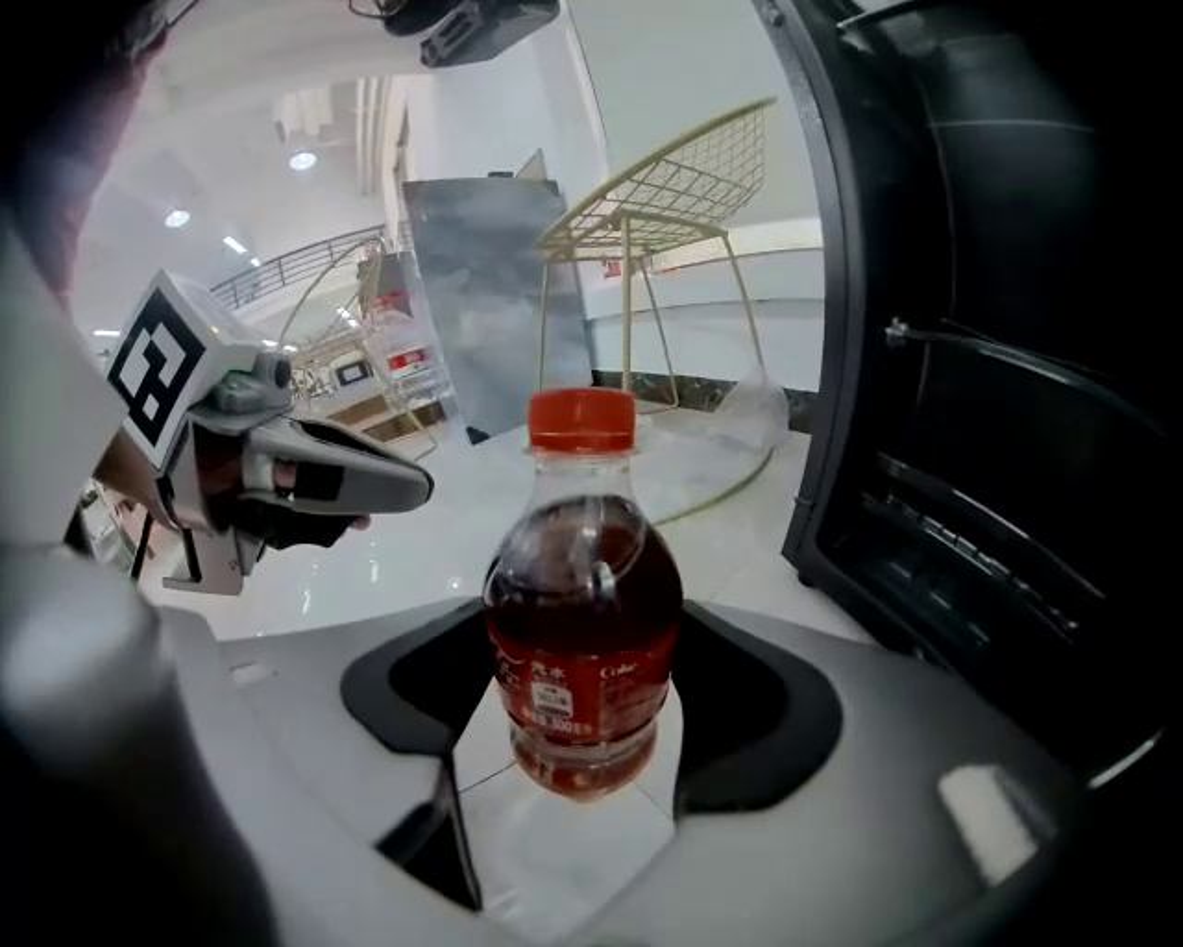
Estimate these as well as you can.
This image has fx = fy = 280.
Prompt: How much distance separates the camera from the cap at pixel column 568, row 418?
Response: Approximately 83 millimeters

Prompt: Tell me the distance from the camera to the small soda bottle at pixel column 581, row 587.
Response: Approximately 75 millimeters

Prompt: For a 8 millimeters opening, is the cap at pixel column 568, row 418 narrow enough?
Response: No

